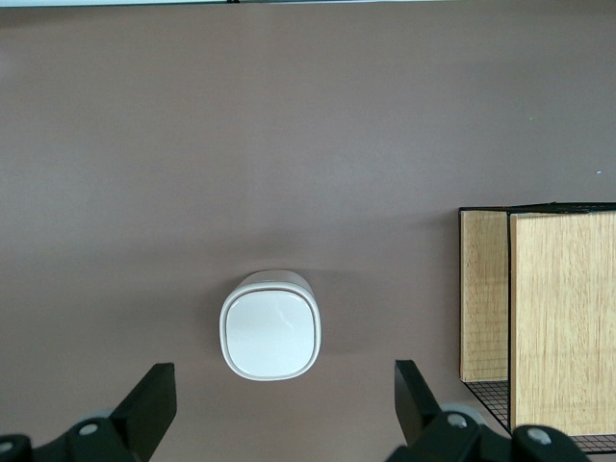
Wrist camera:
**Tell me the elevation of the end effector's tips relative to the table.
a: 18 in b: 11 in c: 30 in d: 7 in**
a

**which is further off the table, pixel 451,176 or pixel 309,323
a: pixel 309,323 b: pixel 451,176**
a

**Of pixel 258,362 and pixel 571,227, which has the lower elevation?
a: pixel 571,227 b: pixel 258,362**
b

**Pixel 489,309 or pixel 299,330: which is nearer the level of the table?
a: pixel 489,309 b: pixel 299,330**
a

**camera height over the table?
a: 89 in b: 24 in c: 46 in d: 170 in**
b

